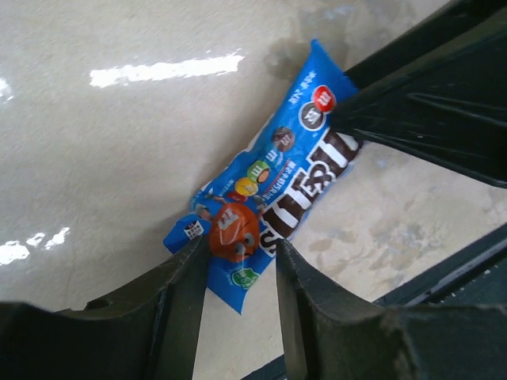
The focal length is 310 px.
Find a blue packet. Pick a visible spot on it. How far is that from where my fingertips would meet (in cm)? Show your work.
Where the fingertips would meet: at (241, 243), depth: about 14.8 cm
Blue packet: at (257, 202), depth: about 15.0 cm
Forward = object depth - fingertip depth = 15.0 - 14.8 = 0.2 cm
Right of the fingertips: about 0.8 cm
Down from the fingertips: about -2.0 cm
Straight-line distance = sqrt(forward^2 + right^2 + down^2) = sqrt(0.2^2 + 0.8^2 + (-2.0)^2) = 2.2 cm
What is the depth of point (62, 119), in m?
0.13
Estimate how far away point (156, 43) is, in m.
0.14
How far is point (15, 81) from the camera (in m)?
0.12
